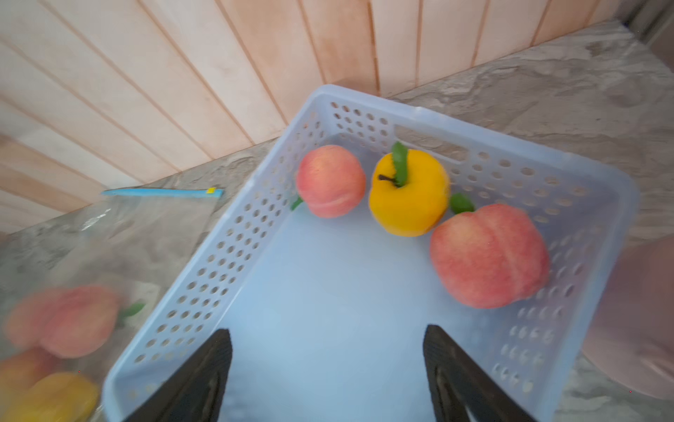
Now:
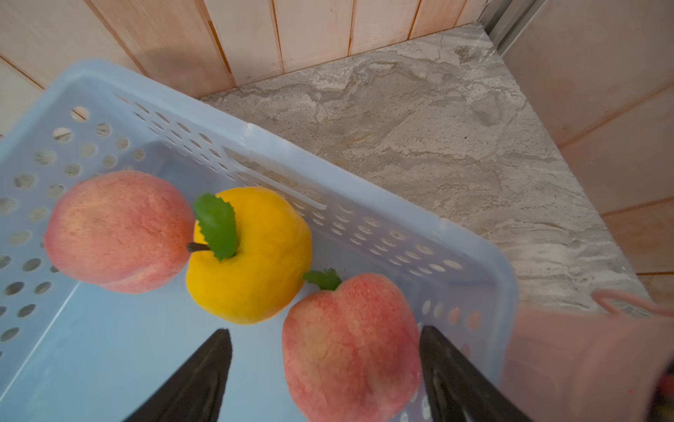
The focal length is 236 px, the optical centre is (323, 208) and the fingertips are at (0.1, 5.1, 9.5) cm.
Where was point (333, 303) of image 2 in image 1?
[474, 214]
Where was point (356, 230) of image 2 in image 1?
[487, 179]
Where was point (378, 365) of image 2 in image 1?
[512, 246]
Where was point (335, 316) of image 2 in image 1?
[476, 219]
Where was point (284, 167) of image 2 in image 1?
[441, 130]
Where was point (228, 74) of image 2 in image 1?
[377, 92]
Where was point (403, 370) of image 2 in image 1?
[532, 255]
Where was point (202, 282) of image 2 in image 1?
[381, 202]
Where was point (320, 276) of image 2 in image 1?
[462, 202]
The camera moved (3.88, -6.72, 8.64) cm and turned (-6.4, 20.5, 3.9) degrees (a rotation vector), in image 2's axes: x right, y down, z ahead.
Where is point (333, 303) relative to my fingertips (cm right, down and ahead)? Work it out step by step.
In image 1: (474, 214)
Lens distortion: small
With the camera's turn undone = (474, 214) rotated by (6.4, -20.5, -3.9) degrees = (373, 182)
Disparity in y = 182 - 303 = -121 px
Pixels from centre = 182 - 208 = -26 px
Depth = (focal length × move down - pixels from centre × move ahead) / disparity = (236 × (-6.72) - (-26) × 8.64) / (-121) = (-1585.92 - (-224.64)) / (-121) = -1361.28 / (-121) = 11.3 cm
Right of the camera ≈ 0.4 cm
Down from the camera ≈ 4.2 cm
From the fingertips = (right, down, depth) - fingertips = (0.4, 4.2, 11.3) - (0.1, 5.1, 9.5) = (0.3, -0.9, 1.8) cm
Is that point where the fingertips would close? no
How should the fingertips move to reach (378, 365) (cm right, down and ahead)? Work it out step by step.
In image 1: (512, 246)
Lens distortion: small
With the camera's turn undone = (512, 246) rotated by (6.4, -20.5, -3.9) degrees = (401, 207)
Disparity in y = 207 - 365 = -158 px
Pixels from centre = 207 - 208 = -1 px
Depth = (focal length × move down - pixels from centre × move ahead) / disparity = (236 × (-6.72) - (-1) × 8.64) / (-158) = (-1585.92 - (-8.64)) / (-158) = -1577.28 / (-158) = 10.0 cm
Right of the camera ≈ 2.3 cm
Down from the camera ≈ 6.2 cm
From the fingertips = (right, down, depth) - fingertips = (2.3, 6.2, 10.0) - (0.1, 5.1, 9.5) = (2.2, 1.1, 0.5) cm
Is that point where the fingertips would close? maybe
